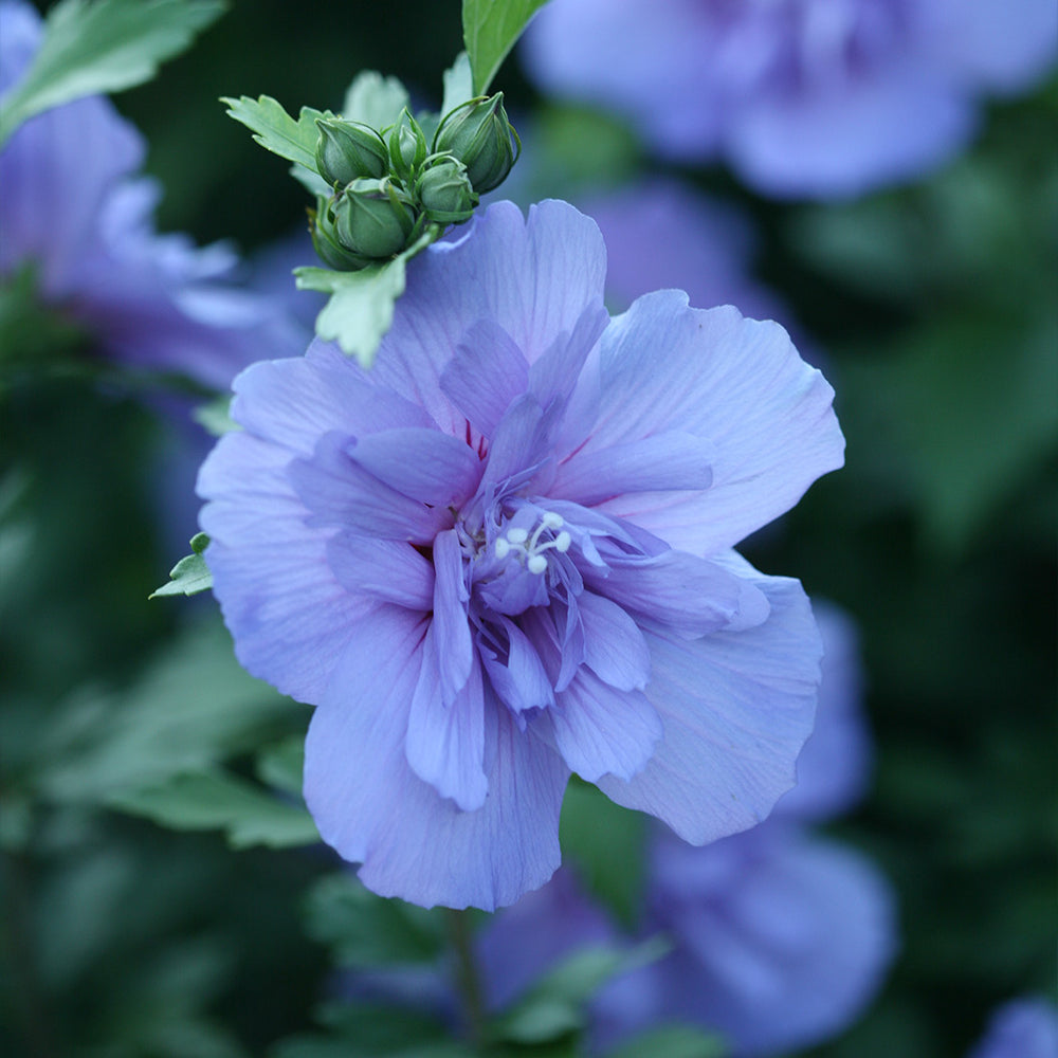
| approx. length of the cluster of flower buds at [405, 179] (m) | 0.026 |
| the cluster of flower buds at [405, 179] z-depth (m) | 0.235 |
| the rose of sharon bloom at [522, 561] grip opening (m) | 0.082 |
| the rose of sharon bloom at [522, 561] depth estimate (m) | 0.235 |
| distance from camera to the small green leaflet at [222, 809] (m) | 0.289 |
